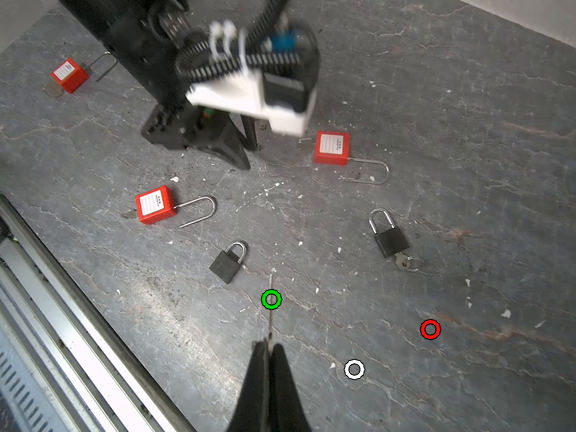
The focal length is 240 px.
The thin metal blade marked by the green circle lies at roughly 12.1 in from the camera.
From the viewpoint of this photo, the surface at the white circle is 11.3 in away.
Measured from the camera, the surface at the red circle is 11.7 in away.
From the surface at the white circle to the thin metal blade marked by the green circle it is 4.7 in.
